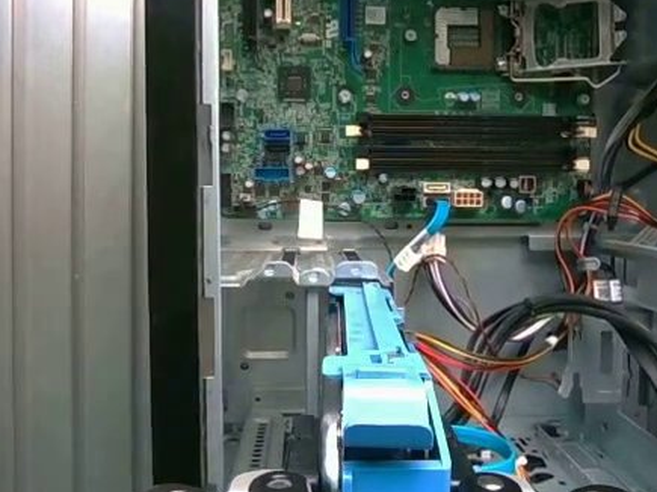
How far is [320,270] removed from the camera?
0.249 metres

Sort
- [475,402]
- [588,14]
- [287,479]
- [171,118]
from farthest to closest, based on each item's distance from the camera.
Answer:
[588,14] > [475,402] > [171,118] > [287,479]

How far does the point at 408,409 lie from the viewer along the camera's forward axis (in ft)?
0.385

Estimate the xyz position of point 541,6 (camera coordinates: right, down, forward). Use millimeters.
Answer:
(137, -154, 373)

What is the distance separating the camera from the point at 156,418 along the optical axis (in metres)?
0.235

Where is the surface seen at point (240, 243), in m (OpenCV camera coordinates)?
(-0.057, -0.002, 0.393)

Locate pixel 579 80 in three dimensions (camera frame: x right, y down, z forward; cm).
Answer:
(16.4, -10.8, 38.1)

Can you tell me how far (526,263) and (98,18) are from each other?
33.0 cm

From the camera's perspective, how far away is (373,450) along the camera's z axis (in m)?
0.119

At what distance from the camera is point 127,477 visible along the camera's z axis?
416 mm

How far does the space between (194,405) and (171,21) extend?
14.7cm

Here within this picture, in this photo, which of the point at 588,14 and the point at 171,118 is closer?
the point at 171,118

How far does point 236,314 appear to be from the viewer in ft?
1.332

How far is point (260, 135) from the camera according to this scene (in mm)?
380

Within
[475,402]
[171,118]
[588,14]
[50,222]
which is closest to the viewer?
[171,118]

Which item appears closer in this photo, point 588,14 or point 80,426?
point 588,14

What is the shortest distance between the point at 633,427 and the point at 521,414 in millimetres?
84

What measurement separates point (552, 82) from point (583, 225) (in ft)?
0.318

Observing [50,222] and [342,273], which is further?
[50,222]

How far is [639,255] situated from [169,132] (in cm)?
26.4

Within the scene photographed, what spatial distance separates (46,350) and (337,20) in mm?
293

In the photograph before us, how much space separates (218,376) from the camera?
24.3 centimetres

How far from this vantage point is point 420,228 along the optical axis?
0.400m
